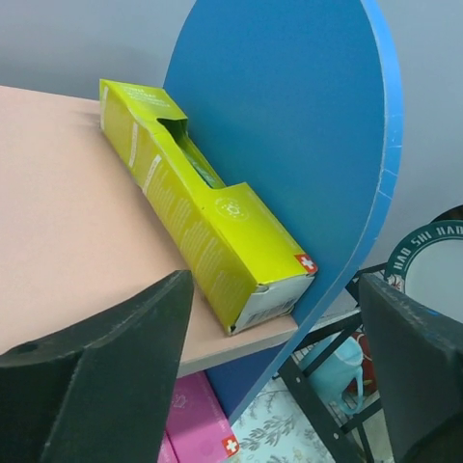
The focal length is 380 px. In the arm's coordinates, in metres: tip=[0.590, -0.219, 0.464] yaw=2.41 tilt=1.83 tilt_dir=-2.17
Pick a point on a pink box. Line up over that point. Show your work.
Pink box: at (199, 428)
Where the gripper would land: (272, 283)
Error right in the image ≈ 0.010 m (measured in the arm's xy plane; from this camera angle, the point appears left of the landing spot)
Error up in the image ≈ 0.006 m (measured in the arm's xy plane; from this camera angle, the point appears below the landing spot)
Image right, in the arm's axes = (cos(yaw), sin(yaw)) = (cos(2.41), sin(2.41)) = (-0.744, 0.668)
Image up, in the arm's axes = (-sin(yaw), cos(yaw)) = (-0.668, -0.744)
Move = error right × image right + error up × image up = 0.010 × (-0.744, 0.668) + 0.006 × (-0.668, -0.744) = (-0.011, 0.002) m
Target = tip + move = (0.590, -0.219) + (-0.011, 0.002) = (0.579, -0.217) m
Distance to move = √((-0.011)² + 0.002²) = 0.011 m
Lined up to begin with (within 0.02 m)? 0.011 < 0.02, so yes
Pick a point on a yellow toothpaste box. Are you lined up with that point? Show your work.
Yellow toothpaste box: at (250, 267)
Where the gripper would land: (272, 283)
Error right in the image ≈ -0.011 m
Error up in the image ≈ -0.001 m
Image right, in the arm's axes = (cos(yaw), sin(yaw)) = (cos(2.41), sin(2.41)) = (-0.744, 0.668)
Image up, in the arm's axes = (-sin(yaw), cos(yaw)) = (-0.668, -0.744)
Move = error right × image right + error up × image up = -0.011 × (-0.744, 0.668) + (-0.001) × (-0.668, -0.744) = (0.009, -0.007) m
Target = tip + move = (0.590, -0.219) + (0.009, -0.007) = (0.599, -0.226) m
Distance to move = √(0.009² + (-0.007)²) = 0.011 m
Lined up (within 0.02 m)? 0.011 < 0.02, so yes
